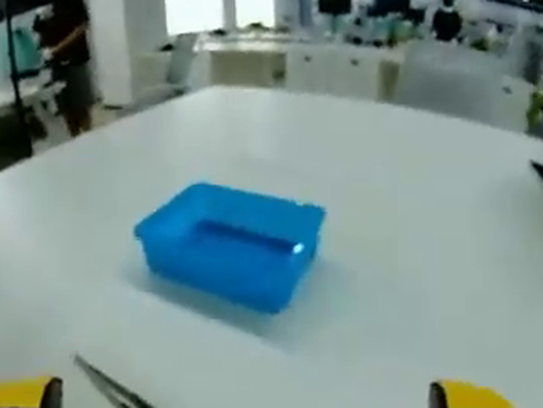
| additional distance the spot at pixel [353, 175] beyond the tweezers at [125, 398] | 14 in |
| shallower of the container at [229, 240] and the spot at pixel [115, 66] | The container at [229, 240] |
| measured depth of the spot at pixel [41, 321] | 11 in |
